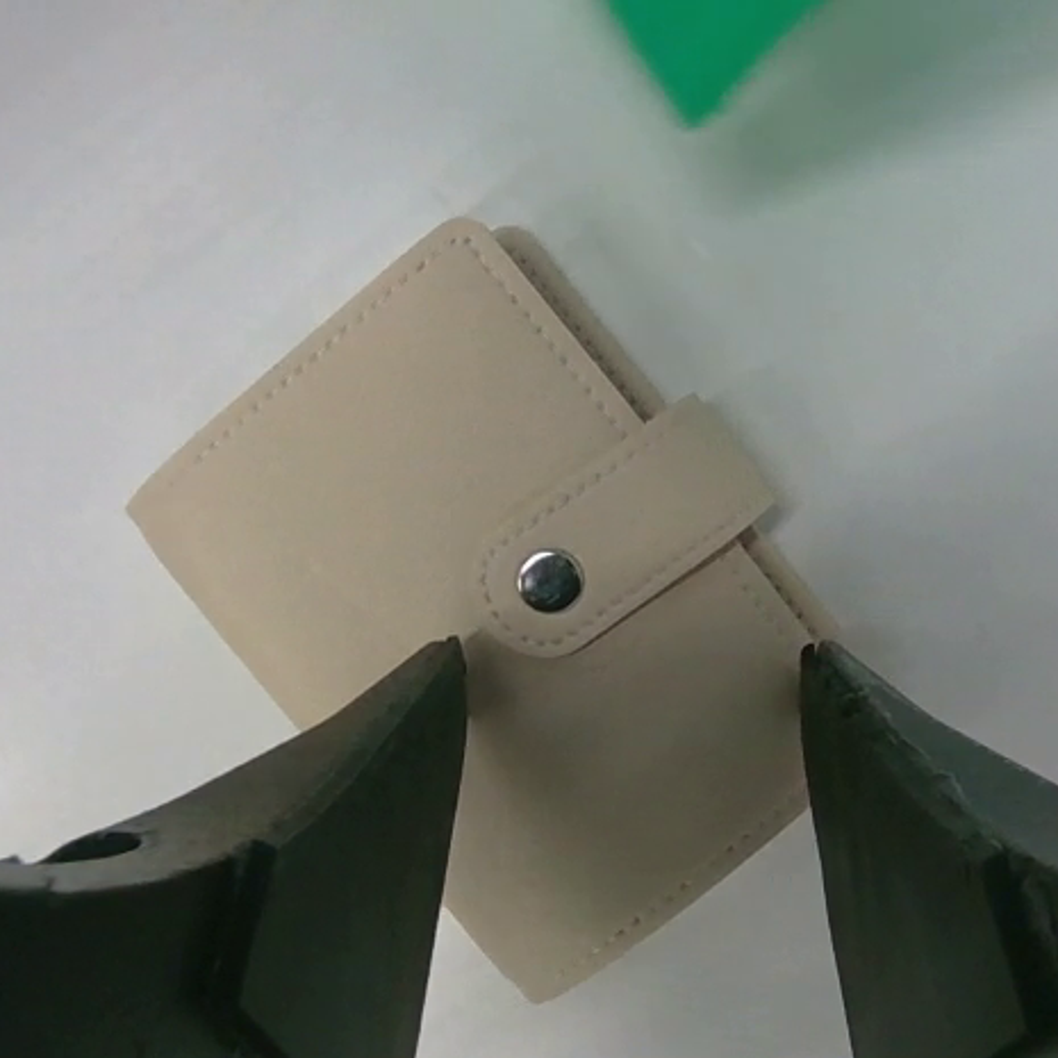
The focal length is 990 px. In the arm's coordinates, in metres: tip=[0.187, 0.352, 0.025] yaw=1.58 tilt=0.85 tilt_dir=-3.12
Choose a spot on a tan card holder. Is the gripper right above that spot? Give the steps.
Tan card holder: pixel (456, 444)
Spot straight below the gripper: (631, 657)
Offset right in the picture ≈ -0.027 m
Offset up in the picture ≈ 0.032 m
Picture right, in the arm's axes = (cos(yaw), sin(yaw)) = (cos(1.58), sin(1.58)) = (-0.009, 1.000)
Picture up, in the arm's axes = (-sin(yaw), cos(yaw)) = (-1.000, -0.009)
Move = offset right × picture right + offset up × picture up = -0.027 × (-0.009, 1.000) + 0.032 × (-1.000, -0.009) = (-0.032, -0.027) m
Target = tip + move = (0.187, 0.352) + (-0.032, -0.027) = (0.155, 0.325) m
Length of the move = √((-0.032)² + (-0.027)²) = 0.042 m
Lined up (within 0.02 m)? 0.042 ≥ 0.02, so no
